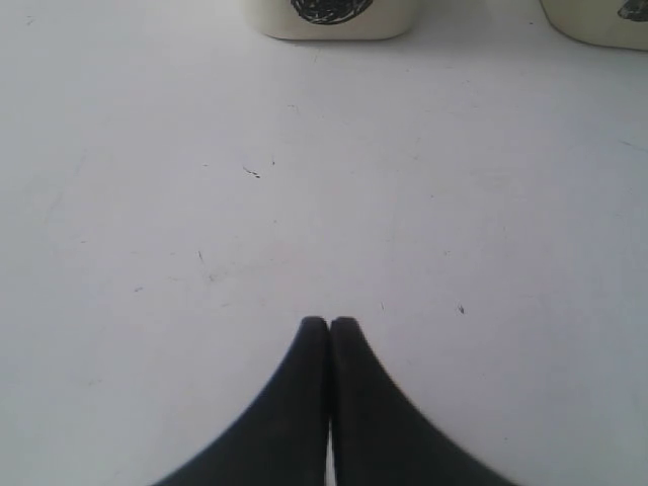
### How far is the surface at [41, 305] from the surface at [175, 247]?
My estimate is 6.7 cm.

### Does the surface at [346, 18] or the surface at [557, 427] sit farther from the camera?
The surface at [346, 18].

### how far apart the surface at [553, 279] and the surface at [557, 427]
My estimate is 8.3 cm.

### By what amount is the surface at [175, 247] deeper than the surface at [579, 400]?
Looks like 4.2 cm.

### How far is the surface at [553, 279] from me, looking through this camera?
It's about 27.1 cm away.

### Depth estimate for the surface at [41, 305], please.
23.8 cm.

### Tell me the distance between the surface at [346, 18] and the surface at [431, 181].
I'd say 17.1 cm.

